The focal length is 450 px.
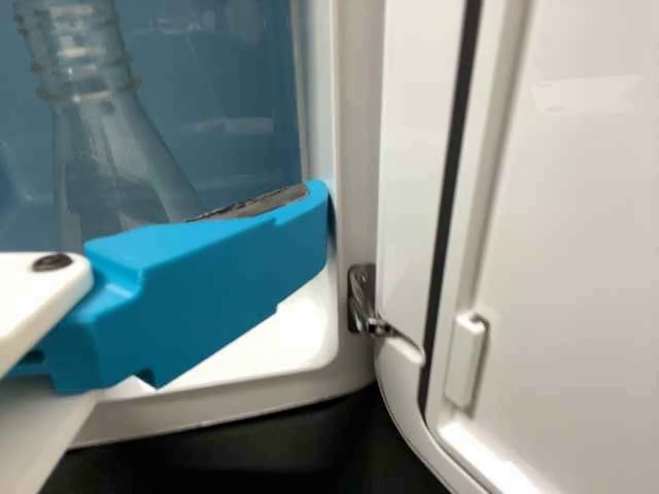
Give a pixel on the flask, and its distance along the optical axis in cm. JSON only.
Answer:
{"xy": [97, 134], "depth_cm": 18.9}

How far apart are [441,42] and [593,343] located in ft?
0.272

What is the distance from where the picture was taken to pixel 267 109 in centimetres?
34.3

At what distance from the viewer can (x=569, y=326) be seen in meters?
0.114

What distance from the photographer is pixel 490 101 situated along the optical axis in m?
0.107

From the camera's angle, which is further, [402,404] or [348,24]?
[402,404]

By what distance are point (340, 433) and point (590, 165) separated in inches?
5.99

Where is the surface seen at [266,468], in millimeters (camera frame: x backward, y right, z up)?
(-189, -25, -92)

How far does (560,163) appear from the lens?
103 mm

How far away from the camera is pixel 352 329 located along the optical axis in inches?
7.58

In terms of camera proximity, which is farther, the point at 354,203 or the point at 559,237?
the point at 354,203

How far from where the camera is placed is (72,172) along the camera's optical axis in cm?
19.6

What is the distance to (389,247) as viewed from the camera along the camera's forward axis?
155 mm

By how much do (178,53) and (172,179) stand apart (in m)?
0.138

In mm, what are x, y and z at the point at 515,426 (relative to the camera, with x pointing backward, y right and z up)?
(-139, 58, -55)

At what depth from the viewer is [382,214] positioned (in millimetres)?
154

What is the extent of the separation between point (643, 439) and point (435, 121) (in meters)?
0.093

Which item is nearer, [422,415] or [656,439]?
[656,439]
